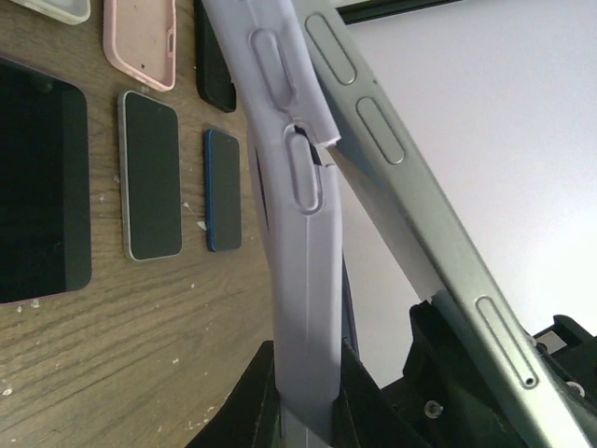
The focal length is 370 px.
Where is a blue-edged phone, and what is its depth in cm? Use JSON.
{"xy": [222, 149], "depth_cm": 45.2}
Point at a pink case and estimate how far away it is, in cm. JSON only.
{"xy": [140, 27], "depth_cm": 33.3}
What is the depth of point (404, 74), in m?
0.789
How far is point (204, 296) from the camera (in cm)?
41.9
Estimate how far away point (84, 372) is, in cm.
26.7
